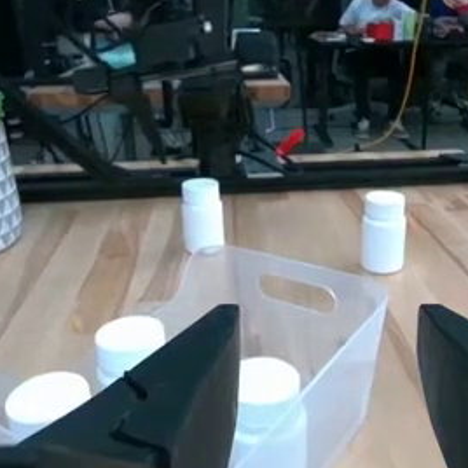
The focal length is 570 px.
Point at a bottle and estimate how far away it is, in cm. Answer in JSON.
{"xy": [385, 205], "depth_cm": 50.8}
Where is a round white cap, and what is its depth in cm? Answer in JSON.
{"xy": [133, 336], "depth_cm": 29.6}
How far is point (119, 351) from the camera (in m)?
0.286
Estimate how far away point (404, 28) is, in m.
3.623
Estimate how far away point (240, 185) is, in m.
0.753
